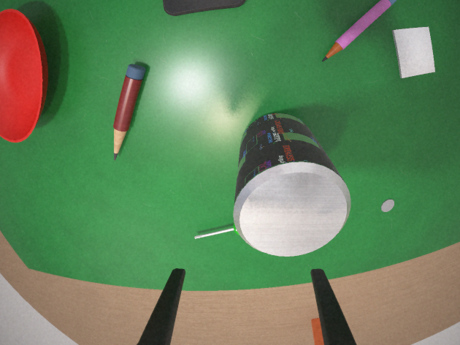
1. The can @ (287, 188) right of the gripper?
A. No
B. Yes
B
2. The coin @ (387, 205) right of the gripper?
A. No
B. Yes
B
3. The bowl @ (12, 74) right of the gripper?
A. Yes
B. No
B
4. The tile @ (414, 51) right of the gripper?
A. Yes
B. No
A
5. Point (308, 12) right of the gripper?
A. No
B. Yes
B
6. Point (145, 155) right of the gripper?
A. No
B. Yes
A
